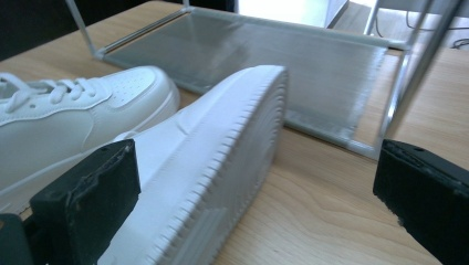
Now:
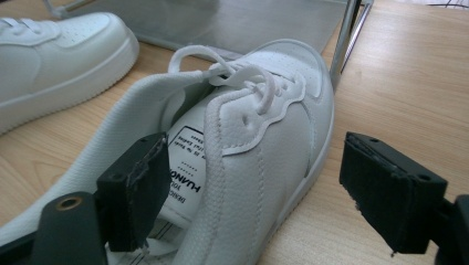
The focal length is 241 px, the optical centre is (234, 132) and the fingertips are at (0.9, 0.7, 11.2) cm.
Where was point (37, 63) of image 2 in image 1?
[90, 125]
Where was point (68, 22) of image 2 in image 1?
[116, 78]
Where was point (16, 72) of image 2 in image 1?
[71, 135]
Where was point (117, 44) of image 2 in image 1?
[162, 99]
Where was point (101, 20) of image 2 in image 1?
[147, 76]
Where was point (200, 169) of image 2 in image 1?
out of view
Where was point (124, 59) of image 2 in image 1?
[167, 112]
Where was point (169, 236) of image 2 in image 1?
out of view
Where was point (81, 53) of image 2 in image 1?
[129, 112]
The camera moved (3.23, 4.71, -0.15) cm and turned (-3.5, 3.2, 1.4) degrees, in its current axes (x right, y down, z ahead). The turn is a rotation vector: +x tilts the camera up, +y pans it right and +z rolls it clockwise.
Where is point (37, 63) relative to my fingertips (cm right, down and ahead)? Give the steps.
Same point in image 1: (90, 125)
Lens distortion: small
With the camera's turn undone = (90, 125) rotated by (3.5, -3.2, -1.4) degrees = (70, 114)
Shift in y = 114 − 63 = 51 px
Pixels from centre = 114 − 132 = -18 px
Depth = (focal length × move down − pixels from centre × move ahead) ÷ shift = (241 × 4.71 − (-18) × (-0.15)) ÷ 51 = (1135.11 − 2.7) ÷ 51 = 1132.41 ÷ 51 = 22.2 cm
Right of the camera ≈ -18.3 cm
Down from the camera ≈ -6.4 cm
Offset = (right, down, depth) − fingertips = (-18.3, -6.4, 22.2) − (0.9, 0.7, 11.2) = (-19.2, -7.1, 11.0) cm
Between the fingers? no
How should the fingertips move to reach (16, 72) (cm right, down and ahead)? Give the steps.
Same point in image 1: (71, 135)
Lens distortion: small
With the camera's turn undone = (71, 135) rotated by (3.5, -3.2, -1.4) degrees = (50, 124)
Shift in y = 124 − 72 = 52 px
Pixels from centre = 124 − 132 = -8 px
Depth = (focal length × move down − pixels from centre × move ahead) ÷ shift = (241 × 4.71 − (-8) × (-0.15)) ÷ 52 = (1135.11 − 1.2) ÷ 52 = 1133.91 ÷ 52 = 21.8 cm
Right of the camera ≈ -19.9 cm
Down from the camera ≈ -5.5 cm
Offset = (right, down, depth) − fingertips = (-19.9, -5.5, 21.8) − (0.9, 0.7, 11.2) = (-20.8, -6.2, 10.6) cm
Between the fingers? no
